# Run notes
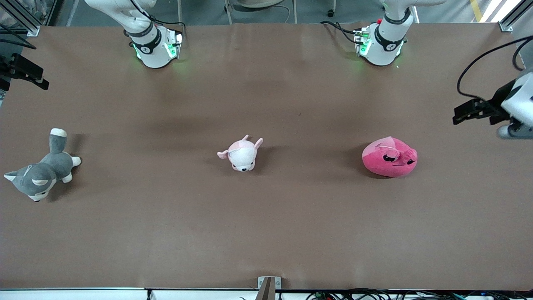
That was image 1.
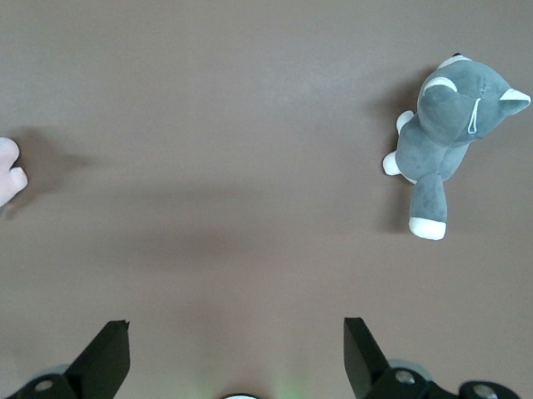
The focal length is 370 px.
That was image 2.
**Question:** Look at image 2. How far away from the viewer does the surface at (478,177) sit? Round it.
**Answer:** Approx. 64 cm

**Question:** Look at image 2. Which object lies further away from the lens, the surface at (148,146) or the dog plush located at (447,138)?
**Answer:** The surface at (148,146)

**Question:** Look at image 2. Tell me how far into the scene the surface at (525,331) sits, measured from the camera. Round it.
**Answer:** Approx. 70 cm

